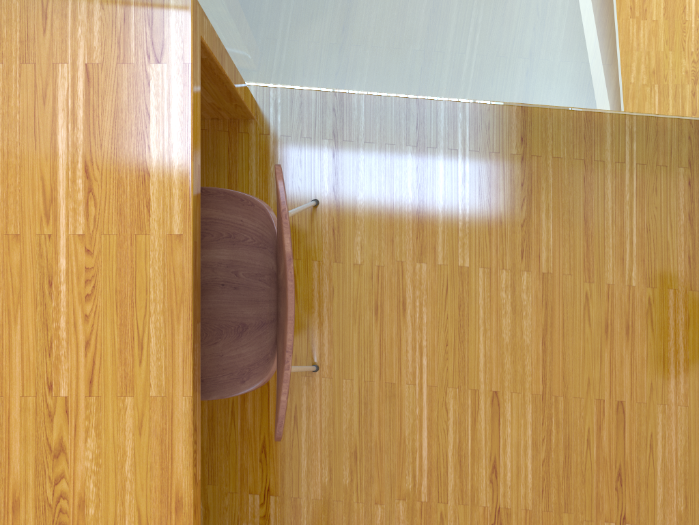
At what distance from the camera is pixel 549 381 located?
150 centimetres

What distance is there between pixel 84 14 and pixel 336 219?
0.75m

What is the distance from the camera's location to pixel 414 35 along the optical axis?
110cm

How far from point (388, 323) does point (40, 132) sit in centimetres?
89

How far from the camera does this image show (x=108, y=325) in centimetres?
90

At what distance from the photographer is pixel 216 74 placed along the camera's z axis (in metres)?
1.14

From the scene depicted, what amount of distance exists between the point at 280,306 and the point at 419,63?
0.60 m

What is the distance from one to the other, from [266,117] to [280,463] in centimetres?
86

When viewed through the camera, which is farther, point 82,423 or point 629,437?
point 629,437

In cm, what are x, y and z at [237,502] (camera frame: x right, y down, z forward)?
(-28, 60, 150)

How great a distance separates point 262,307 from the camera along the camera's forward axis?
1127mm

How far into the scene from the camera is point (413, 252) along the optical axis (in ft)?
4.94

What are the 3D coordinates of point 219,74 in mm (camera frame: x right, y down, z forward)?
(-246, -355, 1146)

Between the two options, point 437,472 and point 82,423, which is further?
point 437,472

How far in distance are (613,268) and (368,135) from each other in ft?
2.27

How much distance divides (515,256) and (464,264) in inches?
5.0

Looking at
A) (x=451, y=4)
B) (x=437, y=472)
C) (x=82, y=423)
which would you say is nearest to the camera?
(x=82, y=423)

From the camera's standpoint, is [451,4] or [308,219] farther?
[308,219]

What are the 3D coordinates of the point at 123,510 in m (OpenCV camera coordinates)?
(-0.34, 0.37, 0.90)

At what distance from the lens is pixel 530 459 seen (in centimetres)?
150

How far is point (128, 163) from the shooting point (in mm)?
900

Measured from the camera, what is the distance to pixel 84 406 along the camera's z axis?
90 cm

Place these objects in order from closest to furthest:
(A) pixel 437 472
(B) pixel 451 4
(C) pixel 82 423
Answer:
(C) pixel 82 423, (B) pixel 451 4, (A) pixel 437 472
